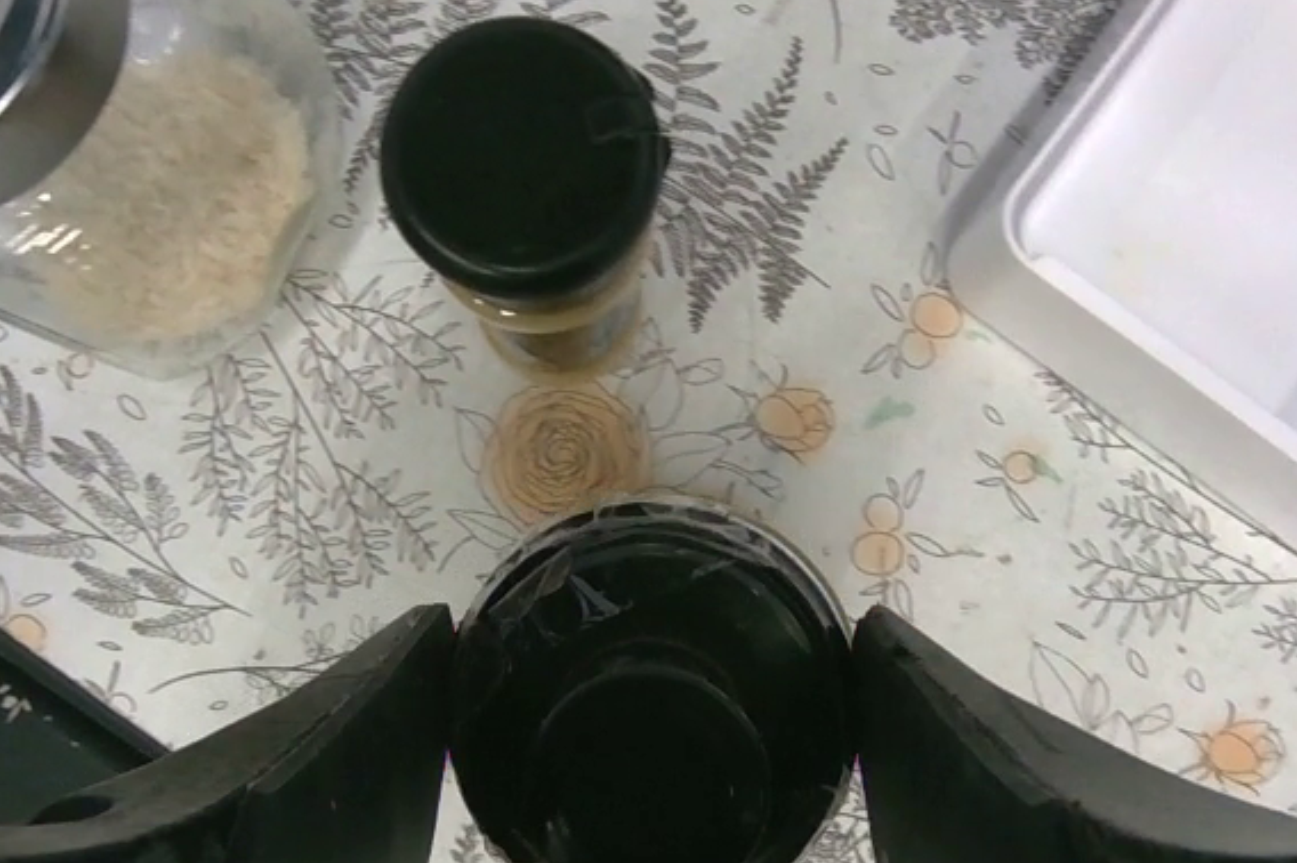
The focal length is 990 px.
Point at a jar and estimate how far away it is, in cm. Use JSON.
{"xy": [524, 144], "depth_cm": 13.8}
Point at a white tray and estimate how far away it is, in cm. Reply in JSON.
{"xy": [1291, 236], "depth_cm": 24.6}
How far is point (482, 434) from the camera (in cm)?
24.2
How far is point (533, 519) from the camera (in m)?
0.24
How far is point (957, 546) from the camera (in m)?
0.24
